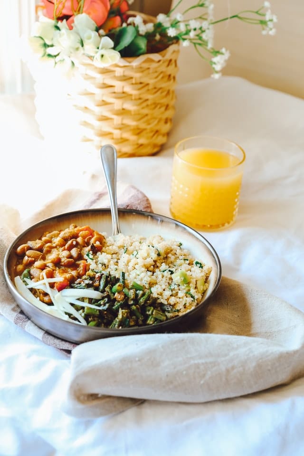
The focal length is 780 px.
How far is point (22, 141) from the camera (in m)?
0.983
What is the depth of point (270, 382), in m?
0.631
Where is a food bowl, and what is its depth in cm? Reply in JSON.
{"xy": [128, 228], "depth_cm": 79.4}
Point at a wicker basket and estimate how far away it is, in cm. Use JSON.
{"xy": [112, 102], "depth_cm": 89.8}
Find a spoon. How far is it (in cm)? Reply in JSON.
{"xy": [110, 182], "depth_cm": 80.5}
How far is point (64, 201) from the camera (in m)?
0.848
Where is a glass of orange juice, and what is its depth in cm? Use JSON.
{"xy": [206, 182], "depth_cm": 82.7}
